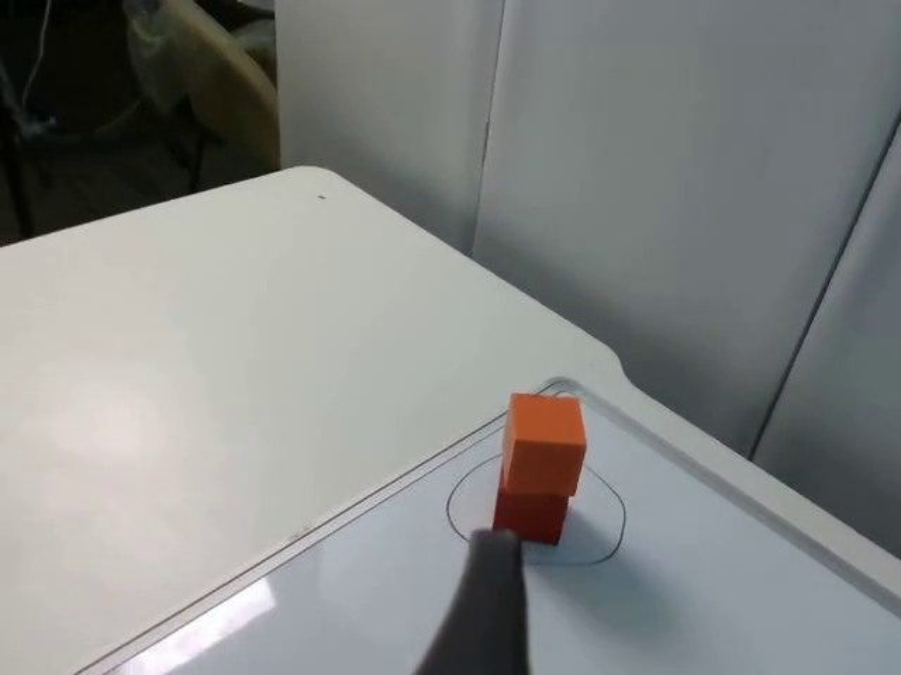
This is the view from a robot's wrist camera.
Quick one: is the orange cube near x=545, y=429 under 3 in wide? yes
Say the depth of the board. 24.3 in
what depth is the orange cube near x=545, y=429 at 22.7 in
